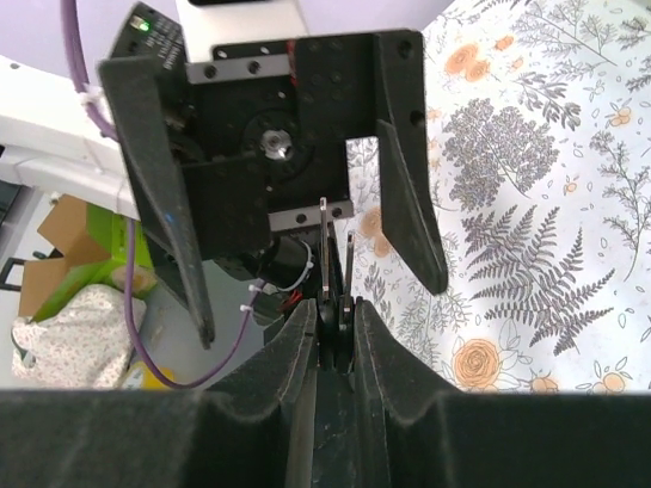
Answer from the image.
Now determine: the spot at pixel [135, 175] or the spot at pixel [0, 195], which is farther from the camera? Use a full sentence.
Between the spot at pixel [0, 195] and the spot at pixel [135, 175], the one that lies farther from the camera is the spot at pixel [0, 195].
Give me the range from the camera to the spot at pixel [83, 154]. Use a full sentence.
Seen from the camera, the spot at pixel [83, 154] lies at a depth of 14.7 in.
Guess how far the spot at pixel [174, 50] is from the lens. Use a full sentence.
Looking through the camera, the spot at pixel [174, 50] is about 10.7 in away.
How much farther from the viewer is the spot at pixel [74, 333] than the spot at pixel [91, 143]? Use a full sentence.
With the spot at pixel [91, 143] set to zero depth, the spot at pixel [74, 333] sits at 17.9 in.
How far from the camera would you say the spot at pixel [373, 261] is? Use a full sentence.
The depth of the spot at pixel [373, 261] is 19.6 in.
